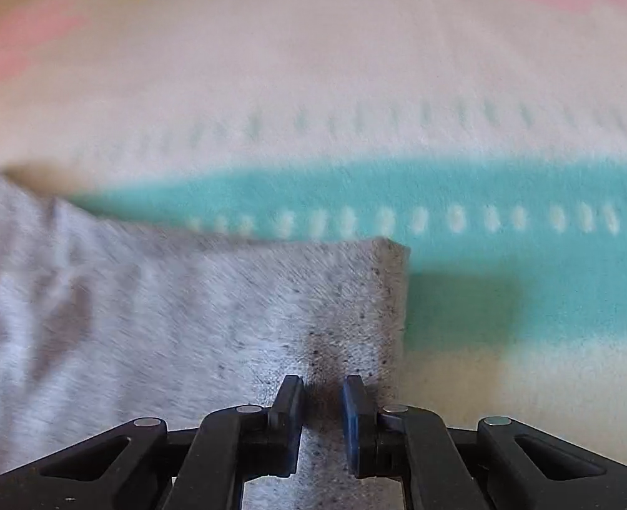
**Question:** So how far away from us is pixel (140,325) in this picture?
A. 40.4 cm B. 18.9 cm
**Answer:** B

**Question:** So how far away from us is pixel (64,474) in this picture?
A. 4.2 cm B. 2.7 cm C. 6.6 cm
**Answer:** C

**Question:** So how far away from us is pixel (205,205) in this picture?
A. 5.8 cm B. 12.0 cm C. 50.8 cm D. 24.7 cm
**Answer:** D

**Question:** So how far away from us is pixel (228,216) in this picture?
A. 41.8 cm B. 13.8 cm C. 24.0 cm
**Answer:** C

**Question:** So how far away from us is pixel (584,140) in this picture?
A. 100.8 cm B. 48.3 cm C. 23.2 cm D. 11.1 cm
**Answer:** C

